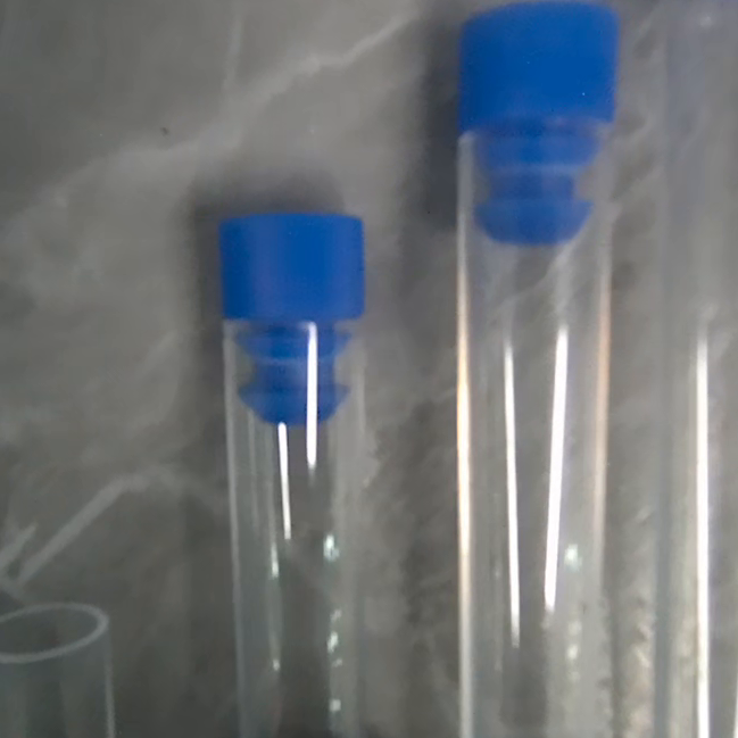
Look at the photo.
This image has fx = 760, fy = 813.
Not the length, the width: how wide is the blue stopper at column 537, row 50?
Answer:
1.5 centimeters
